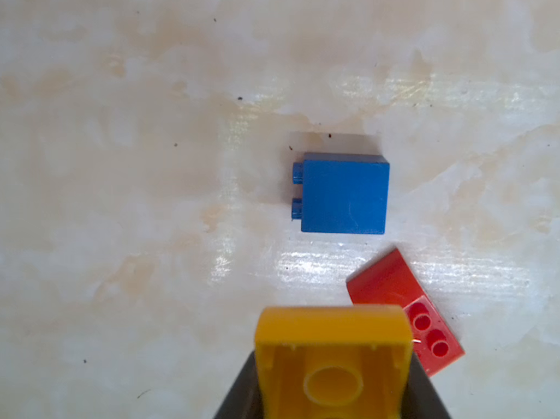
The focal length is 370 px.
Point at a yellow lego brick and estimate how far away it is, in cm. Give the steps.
Pixel: (333, 407)
Endpoints: (262, 398), (401, 398)
Apparent span = 401 - 262 = 139 px
Actual span: about 2.8 cm
Depth = focal length * actual span / apparent span = 370 * 2.8 / 139 = 7.5 cm
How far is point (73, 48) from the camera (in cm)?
16.0
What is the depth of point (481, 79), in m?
0.172
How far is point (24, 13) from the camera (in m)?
0.156
